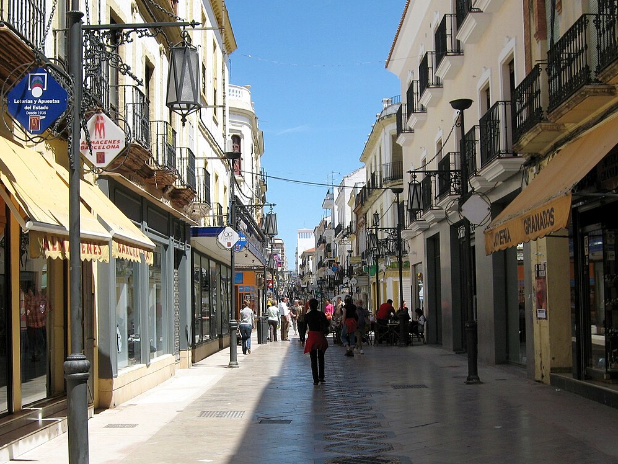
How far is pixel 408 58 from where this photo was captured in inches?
1154

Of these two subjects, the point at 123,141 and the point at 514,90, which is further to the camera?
the point at 514,90

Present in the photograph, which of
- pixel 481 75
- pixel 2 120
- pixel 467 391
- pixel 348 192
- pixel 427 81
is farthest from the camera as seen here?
pixel 348 192

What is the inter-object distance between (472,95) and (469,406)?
10504 millimetres

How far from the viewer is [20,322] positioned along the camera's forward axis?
374 inches

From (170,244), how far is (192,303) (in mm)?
3678

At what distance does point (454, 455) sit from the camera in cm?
794

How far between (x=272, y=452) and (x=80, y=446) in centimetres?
239

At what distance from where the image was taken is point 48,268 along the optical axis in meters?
10.8

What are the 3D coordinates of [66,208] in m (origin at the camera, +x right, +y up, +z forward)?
(-2.65, 0.25, 8.45)

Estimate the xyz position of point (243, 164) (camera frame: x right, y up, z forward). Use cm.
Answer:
(-396, 406, 4640)

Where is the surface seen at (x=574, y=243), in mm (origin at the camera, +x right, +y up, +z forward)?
(4354, -187, 12394)

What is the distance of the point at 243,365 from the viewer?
67.6 feet

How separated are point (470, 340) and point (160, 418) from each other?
611 cm

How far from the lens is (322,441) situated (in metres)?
9.03

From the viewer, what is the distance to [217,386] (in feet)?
49.9

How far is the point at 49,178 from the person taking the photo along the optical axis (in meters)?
8.88

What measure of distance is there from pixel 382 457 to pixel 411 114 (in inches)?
806

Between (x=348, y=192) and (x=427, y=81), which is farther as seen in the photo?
(x=348, y=192)

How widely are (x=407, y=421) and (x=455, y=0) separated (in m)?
14.4

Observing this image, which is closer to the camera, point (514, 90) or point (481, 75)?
point (514, 90)

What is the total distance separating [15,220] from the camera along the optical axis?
372 inches

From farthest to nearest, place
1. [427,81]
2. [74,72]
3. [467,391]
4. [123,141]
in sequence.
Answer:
[427,81]
[467,391]
[123,141]
[74,72]
